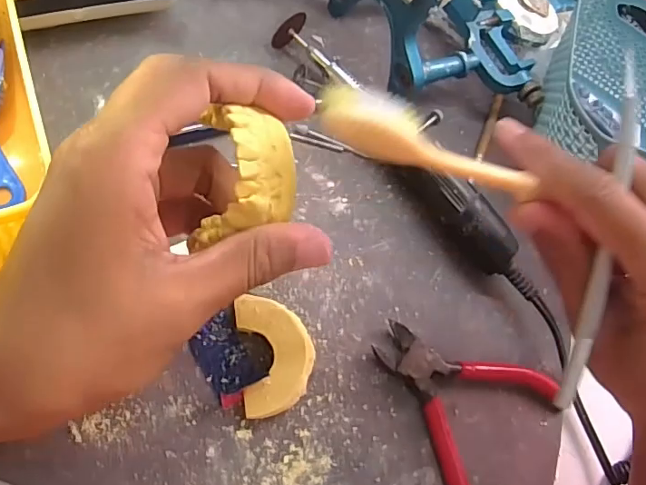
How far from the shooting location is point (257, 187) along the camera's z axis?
0.17 metres

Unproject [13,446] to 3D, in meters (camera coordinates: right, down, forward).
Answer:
(-0.121, 0.085, 0.191)

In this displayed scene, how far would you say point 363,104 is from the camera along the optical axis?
6.69 inches

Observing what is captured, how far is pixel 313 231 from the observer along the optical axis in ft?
0.59

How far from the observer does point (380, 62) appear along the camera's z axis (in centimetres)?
34.0

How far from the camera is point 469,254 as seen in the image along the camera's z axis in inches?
11.60

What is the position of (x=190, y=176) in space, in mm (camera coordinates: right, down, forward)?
(-48, -24, 200)

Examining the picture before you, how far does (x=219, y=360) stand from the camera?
0.770 feet

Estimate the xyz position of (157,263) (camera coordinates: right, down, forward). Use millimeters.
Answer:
(-49, 6, 162)

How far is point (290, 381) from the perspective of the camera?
0.23 meters

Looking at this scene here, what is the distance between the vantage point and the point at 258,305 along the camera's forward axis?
23.7 centimetres

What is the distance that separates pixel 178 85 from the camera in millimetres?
161
